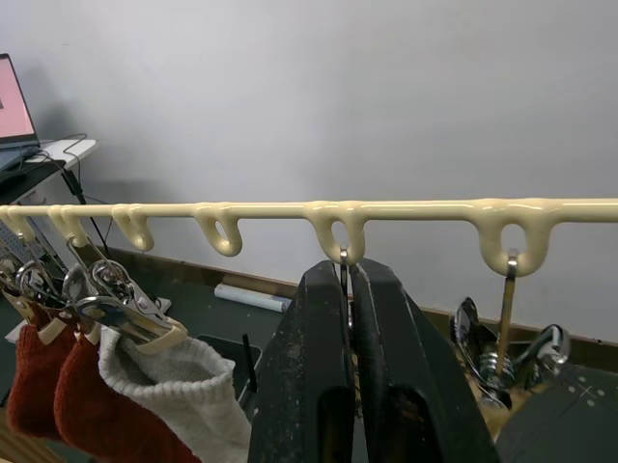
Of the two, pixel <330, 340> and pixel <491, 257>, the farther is pixel <491, 257>.
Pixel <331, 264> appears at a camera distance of 9.2 centimeters.
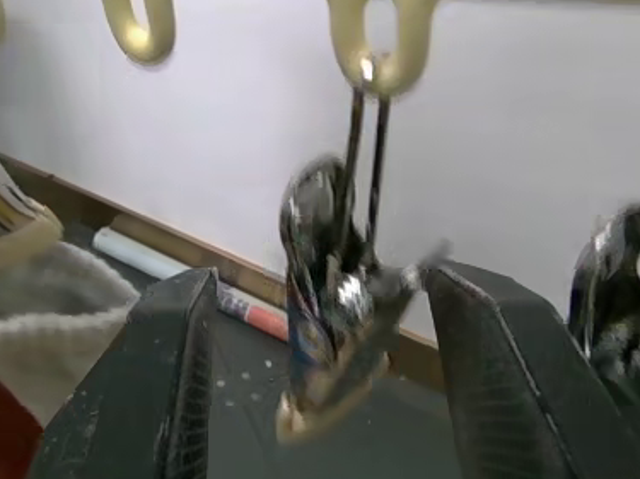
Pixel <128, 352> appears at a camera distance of 7.4 centimeters.
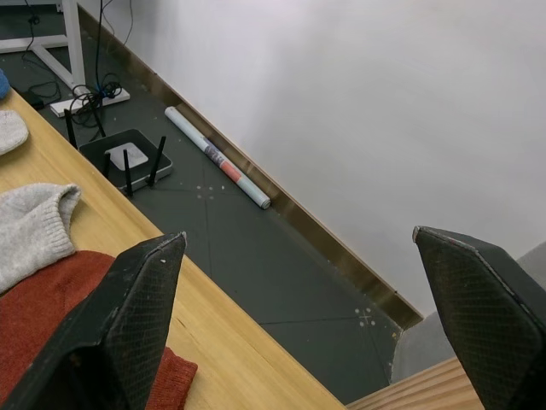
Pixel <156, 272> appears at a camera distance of 7.9 centimeters.
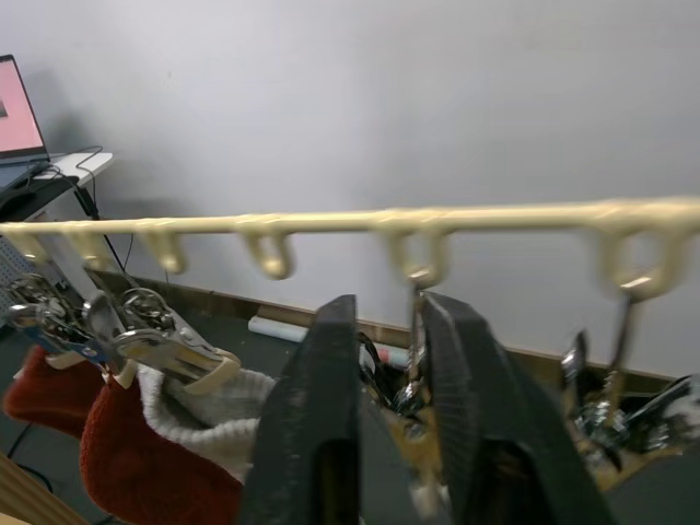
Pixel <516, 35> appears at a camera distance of 63.0 centimeters.
